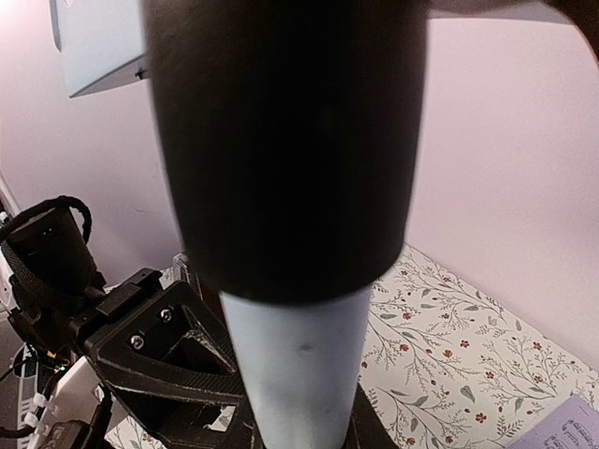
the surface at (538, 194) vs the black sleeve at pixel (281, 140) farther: the surface at (538, 194)
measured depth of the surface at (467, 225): 574 millimeters
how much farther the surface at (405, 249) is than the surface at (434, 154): 120 millimeters
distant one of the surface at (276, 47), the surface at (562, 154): the surface at (562, 154)
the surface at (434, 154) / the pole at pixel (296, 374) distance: 635 millimeters
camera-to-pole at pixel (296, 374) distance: 50 millimeters
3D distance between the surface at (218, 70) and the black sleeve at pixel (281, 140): 10 millimeters
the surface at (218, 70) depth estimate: 30 millimeters
